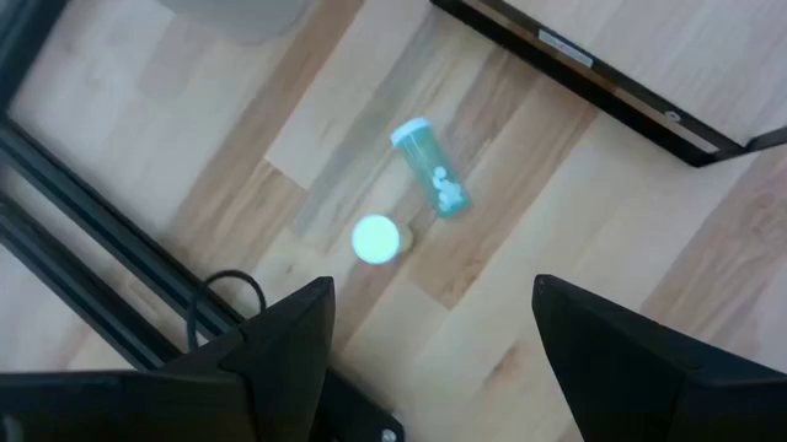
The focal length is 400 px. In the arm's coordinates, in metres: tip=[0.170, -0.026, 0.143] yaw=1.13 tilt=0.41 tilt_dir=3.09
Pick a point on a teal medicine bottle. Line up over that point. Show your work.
Teal medicine bottle: pixel (433, 168)
Going straight down, the gripper lands at: (452, 261)
Error right in the image: about -0.012 m
Error up in the image: about 0.061 m
Image right, in the arm's axes = (cos(yaw), sin(yaw)) = (cos(1.13), sin(1.13)) = (0.427, 0.904)
Image up, in the arm's axes = (-sin(yaw), cos(yaw)) = (-0.904, 0.427)
Move = error right * image right + error up * image up = -0.012 * (0.427, 0.904) + 0.061 * (-0.904, 0.427) = (-0.060, 0.015) m
New position = tip + move = (0.170, -0.026) + (-0.060, 0.015) = (0.110, -0.011) m
Distance to move = sqrt((-0.060)^2 + 0.015^2) = 0.062 m
Lined up to begin with (within 0.02 m)? 0.062 >= 0.02, so no
